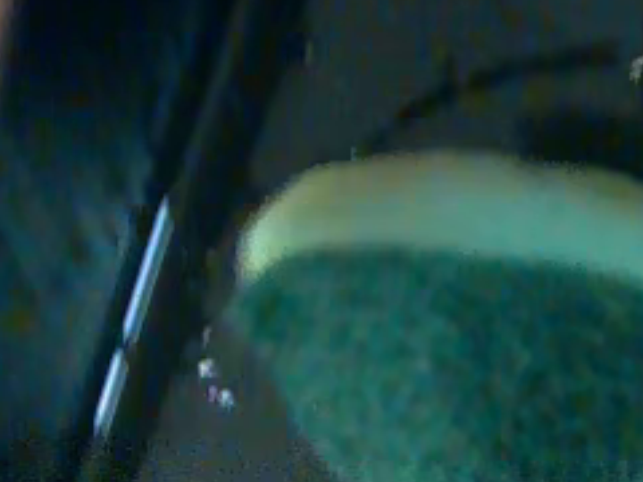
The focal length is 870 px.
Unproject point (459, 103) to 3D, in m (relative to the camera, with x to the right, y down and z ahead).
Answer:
(0.025, -0.025, 0.154)

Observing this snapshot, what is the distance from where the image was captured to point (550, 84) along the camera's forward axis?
146 millimetres

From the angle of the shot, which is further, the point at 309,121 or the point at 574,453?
the point at 309,121

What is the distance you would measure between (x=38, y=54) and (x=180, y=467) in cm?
9.5

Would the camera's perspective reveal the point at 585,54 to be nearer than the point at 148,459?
Yes

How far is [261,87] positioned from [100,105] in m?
0.028

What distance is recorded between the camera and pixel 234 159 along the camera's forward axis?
0.577 feet

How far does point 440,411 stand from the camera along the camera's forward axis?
7.4 cm

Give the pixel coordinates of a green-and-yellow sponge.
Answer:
(502,378)

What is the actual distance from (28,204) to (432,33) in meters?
0.075

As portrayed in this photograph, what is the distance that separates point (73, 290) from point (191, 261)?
22 millimetres

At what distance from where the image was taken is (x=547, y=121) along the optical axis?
0.484ft

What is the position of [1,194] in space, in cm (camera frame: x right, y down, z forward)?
(-5.0, -0.7, 15.3)

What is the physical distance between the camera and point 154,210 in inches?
7.27

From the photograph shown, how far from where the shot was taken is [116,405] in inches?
7.95

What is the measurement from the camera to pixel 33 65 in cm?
14.6

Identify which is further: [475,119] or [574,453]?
[475,119]

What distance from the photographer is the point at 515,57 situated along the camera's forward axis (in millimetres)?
148
